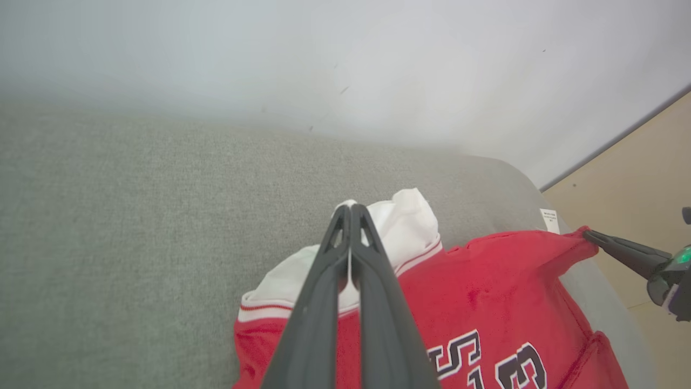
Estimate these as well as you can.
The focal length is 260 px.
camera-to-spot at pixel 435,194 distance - 38.4 cm
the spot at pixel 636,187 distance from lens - 91.3 cm
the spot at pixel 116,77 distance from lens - 30.8 cm
